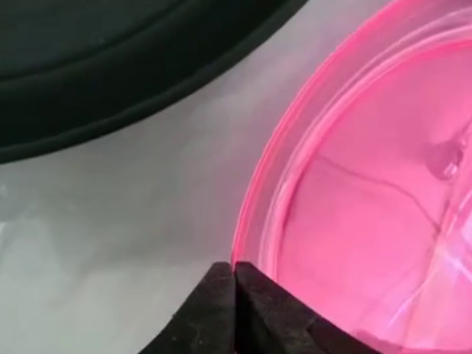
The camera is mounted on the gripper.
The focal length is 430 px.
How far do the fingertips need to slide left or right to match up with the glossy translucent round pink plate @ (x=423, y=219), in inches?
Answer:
right by 2.6
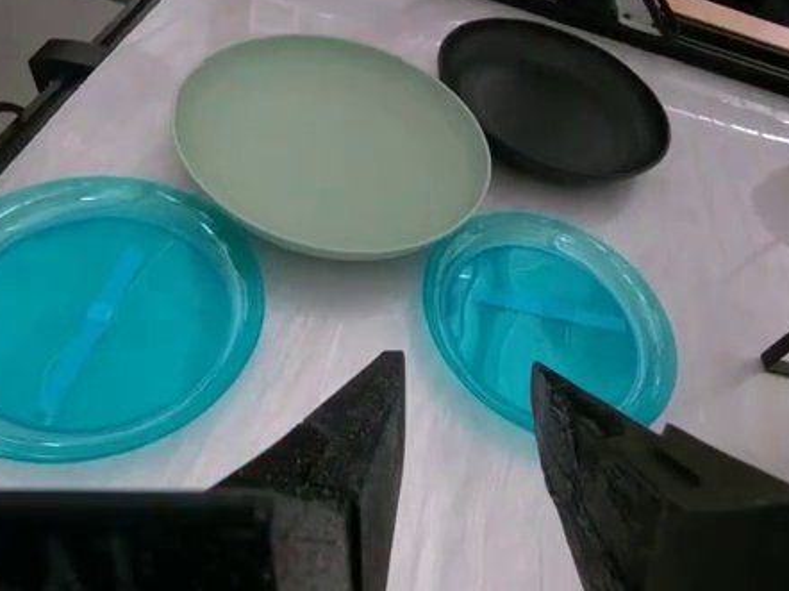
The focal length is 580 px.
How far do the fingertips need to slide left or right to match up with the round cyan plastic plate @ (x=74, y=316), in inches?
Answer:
left by 6.7
